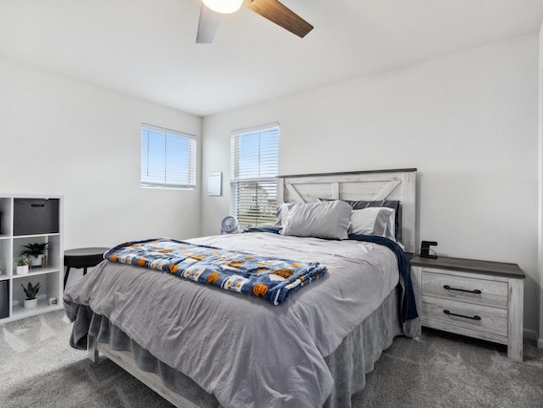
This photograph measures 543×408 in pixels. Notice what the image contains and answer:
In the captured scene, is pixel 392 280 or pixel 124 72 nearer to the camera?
pixel 392 280

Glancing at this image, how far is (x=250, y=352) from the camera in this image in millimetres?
1087

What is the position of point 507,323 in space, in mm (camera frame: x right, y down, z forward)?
(1660, 839, 2069)

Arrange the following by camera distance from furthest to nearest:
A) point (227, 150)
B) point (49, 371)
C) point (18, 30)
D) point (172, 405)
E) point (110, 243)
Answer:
point (227, 150) > point (110, 243) > point (18, 30) > point (49, 371) > point (172, 405)

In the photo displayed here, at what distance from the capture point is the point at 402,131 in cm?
302

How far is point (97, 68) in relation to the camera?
321 cm

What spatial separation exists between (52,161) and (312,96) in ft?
9.84

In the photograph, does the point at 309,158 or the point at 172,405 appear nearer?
the point at 172,405

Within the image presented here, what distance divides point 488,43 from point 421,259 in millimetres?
1960

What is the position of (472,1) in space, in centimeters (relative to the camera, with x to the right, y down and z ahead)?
(139, -140, 204)

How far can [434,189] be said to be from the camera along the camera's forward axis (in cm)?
282

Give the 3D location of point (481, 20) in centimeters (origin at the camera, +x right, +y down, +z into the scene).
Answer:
(160, -140, 225)

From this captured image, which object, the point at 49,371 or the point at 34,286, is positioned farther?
the point at 34,286

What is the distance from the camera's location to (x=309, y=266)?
1.51 m

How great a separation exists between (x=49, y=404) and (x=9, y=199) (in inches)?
78.8

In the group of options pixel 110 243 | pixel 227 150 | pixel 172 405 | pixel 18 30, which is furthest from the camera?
pixel 227 150

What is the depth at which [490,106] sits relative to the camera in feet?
8.36

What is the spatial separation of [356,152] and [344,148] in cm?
16

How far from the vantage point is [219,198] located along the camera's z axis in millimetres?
4712

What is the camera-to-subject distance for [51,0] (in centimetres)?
217

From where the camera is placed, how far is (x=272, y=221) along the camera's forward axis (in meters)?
4.08

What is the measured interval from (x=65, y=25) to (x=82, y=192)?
1.79 meters

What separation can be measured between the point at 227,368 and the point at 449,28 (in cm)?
283
